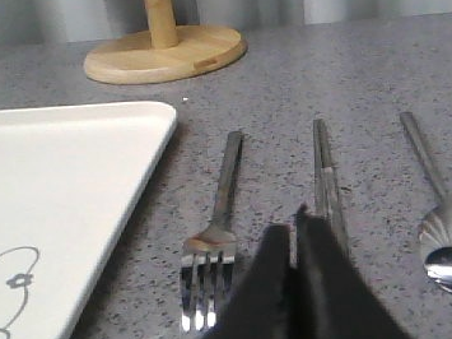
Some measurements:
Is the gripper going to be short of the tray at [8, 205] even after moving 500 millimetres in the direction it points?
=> no
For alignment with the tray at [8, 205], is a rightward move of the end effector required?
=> no
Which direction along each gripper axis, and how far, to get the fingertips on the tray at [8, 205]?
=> left by 160 millimetres, then down by 110 millimetres, then forward by 210 millimetres
